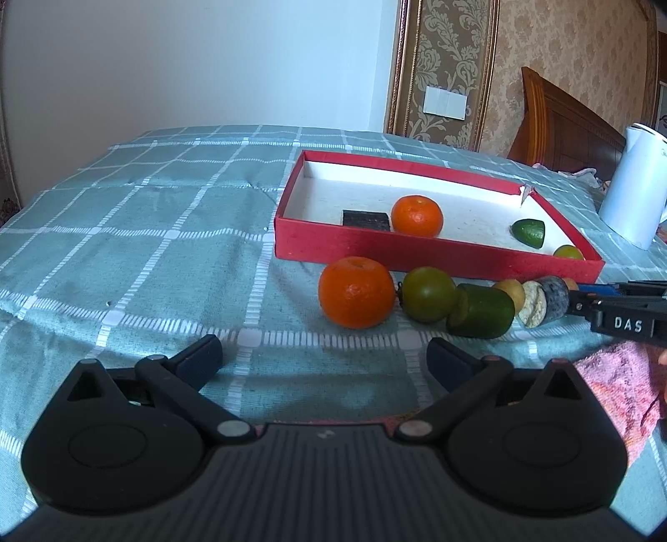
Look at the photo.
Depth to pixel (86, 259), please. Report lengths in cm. 20.3
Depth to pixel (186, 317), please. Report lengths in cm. 17.0
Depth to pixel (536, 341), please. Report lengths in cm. 17.2
